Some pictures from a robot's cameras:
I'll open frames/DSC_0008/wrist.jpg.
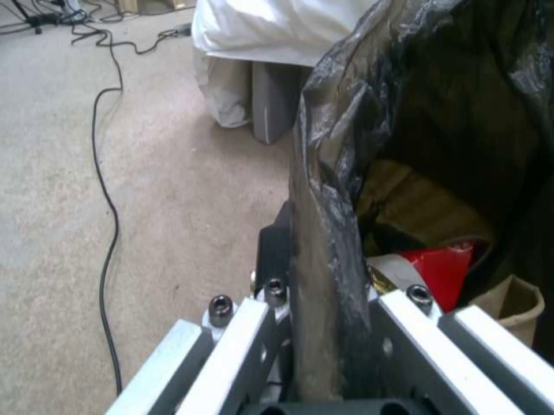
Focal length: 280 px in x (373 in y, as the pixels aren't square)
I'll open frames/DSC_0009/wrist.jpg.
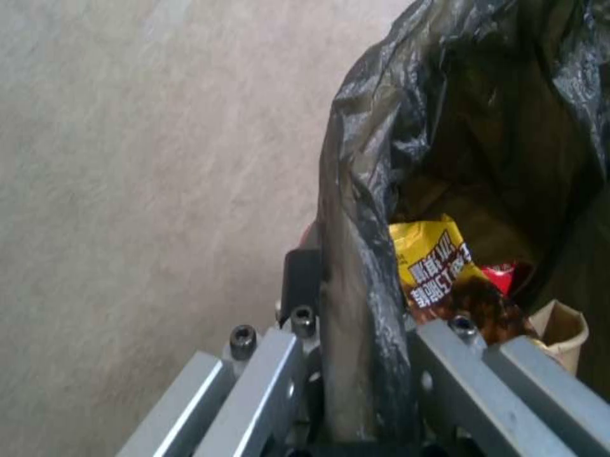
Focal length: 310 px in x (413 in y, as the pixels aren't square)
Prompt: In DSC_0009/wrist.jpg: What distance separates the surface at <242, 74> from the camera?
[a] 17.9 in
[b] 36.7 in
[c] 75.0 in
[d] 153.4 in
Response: [a]

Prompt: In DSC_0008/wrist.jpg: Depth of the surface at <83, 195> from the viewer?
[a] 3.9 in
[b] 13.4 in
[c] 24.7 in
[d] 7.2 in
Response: [c]

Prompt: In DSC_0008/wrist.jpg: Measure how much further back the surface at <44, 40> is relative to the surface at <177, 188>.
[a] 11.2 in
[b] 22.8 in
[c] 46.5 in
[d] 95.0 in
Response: [b]

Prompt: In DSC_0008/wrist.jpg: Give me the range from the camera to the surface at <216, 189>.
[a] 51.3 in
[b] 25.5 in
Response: [b]

